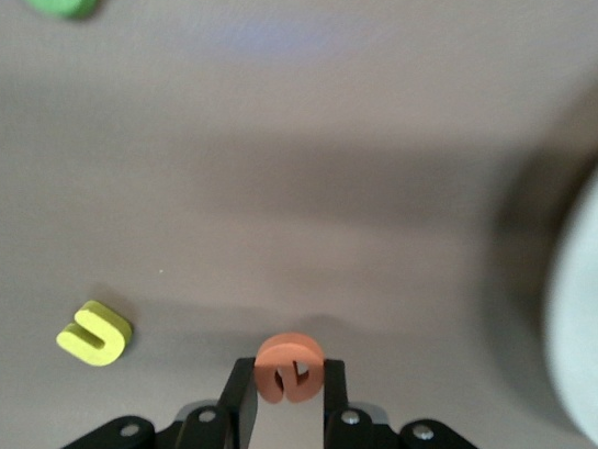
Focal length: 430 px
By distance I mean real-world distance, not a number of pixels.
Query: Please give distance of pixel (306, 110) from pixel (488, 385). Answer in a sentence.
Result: It comes to 14.7 cm.
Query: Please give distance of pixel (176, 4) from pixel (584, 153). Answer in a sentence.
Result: It comes to 15.3 cm.
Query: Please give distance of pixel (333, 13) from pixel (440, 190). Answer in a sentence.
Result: It comes to 7.3 cm.
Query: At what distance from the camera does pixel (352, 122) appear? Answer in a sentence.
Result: I'd estimate 15.1 cm.
